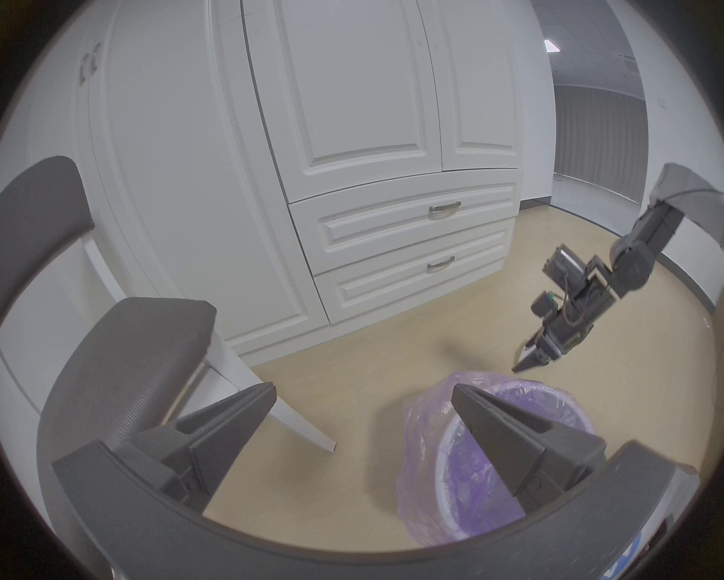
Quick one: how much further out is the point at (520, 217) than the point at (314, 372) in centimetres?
71.1cm
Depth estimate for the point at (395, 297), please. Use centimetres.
62.8cm
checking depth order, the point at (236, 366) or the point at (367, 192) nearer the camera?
the point at (236, 366)
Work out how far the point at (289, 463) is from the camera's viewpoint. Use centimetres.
35.3cm
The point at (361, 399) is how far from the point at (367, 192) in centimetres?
51.4cm
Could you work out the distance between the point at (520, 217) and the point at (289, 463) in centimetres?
201.3cm
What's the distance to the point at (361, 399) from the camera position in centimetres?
47.4cm
